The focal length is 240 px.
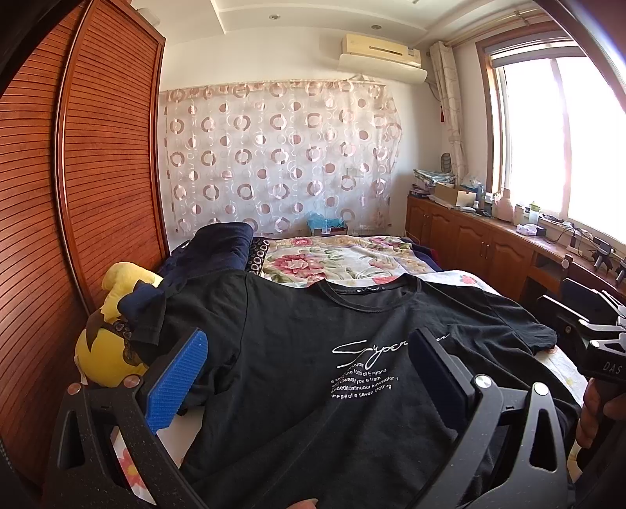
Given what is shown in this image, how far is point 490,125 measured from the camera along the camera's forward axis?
50.86 inches

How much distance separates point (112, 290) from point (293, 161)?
6.016 feet

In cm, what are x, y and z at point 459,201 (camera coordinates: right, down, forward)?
(115.5, -47.9, 152.4)

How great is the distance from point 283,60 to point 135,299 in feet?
7.445

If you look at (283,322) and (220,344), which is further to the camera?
(283,322)

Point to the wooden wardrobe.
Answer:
(98, 176)

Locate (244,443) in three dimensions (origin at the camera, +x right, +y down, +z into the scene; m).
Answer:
(-0.061, 0.174, 0.181)

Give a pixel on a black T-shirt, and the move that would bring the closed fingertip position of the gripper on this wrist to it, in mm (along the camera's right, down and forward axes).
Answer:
(297, 352), offset (-13, 83, 175)

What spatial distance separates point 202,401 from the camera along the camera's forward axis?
0.707ft

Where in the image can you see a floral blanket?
(333, 262)

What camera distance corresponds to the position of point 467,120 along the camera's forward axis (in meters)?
1.537

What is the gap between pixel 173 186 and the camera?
190.2 centimetres

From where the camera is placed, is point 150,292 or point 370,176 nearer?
point 150,292

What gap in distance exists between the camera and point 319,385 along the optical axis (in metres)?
0.254

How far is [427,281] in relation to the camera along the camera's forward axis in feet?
1.524

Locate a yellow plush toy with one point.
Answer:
[106,352]

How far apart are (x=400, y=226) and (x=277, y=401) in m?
2.356

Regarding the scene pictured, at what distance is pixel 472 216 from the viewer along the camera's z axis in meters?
1.383

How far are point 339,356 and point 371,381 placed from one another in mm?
56

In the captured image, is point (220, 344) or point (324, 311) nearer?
point (220, 344)

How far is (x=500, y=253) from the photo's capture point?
1.120m
